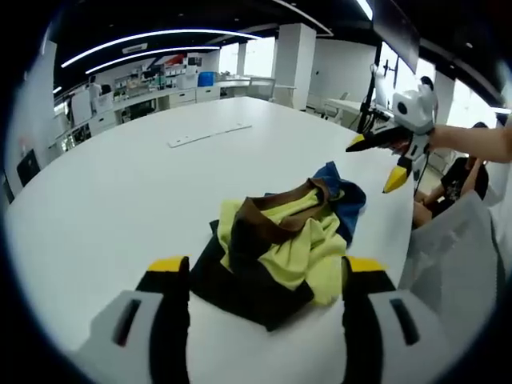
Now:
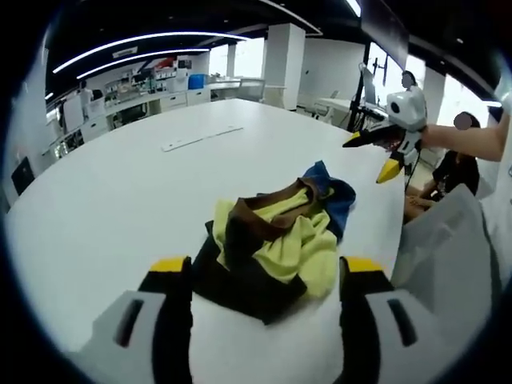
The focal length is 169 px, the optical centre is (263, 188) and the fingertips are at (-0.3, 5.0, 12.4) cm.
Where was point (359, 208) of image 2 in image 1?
[369, 212]
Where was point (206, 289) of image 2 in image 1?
[209, 292]
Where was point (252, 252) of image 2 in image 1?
[258, 255]
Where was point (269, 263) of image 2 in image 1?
[275, 268]
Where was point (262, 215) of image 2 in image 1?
[270, 216]
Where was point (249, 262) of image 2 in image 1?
[254, 266]
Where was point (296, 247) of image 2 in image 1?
[304, 251]
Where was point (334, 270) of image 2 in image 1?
[338, 272]
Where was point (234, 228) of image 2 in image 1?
[240, 229]
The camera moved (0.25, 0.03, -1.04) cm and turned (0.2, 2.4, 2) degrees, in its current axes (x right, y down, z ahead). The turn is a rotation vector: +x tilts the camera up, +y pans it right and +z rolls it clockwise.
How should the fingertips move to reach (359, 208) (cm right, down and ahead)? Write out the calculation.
In image 1: (369, 212)
Lens distortion: too large to triangulate
Depth by eye ≈ 29.5 cm
Right of the camera ≈ 19.1 cm
Down from the camera ≈ 3.9 cm
From the fingertips = (right, down, depth) - fingertips = (19.1, 3.9, 29.5) - (-0.3, 5.0, 12.4) = (19.4, -1.1, 17.1) cm
Between the fingers? no
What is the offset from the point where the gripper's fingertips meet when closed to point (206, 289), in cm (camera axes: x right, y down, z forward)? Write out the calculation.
In image 1: (209, 292)
Lens distortion: too large to triangulate
Depth by eye ≈ 15.4 cm
Right of the camera ≈ -6.2 cm
Down from the camera ≈ 11.0 cm
From the fingertips = (right, down, depth) - fingertips = (-6.2, 11.0, 15.4) - (-0.3, 5.0, 12.4) = (-5.9, 6.0, 3.0) cm
Between the fingers? no
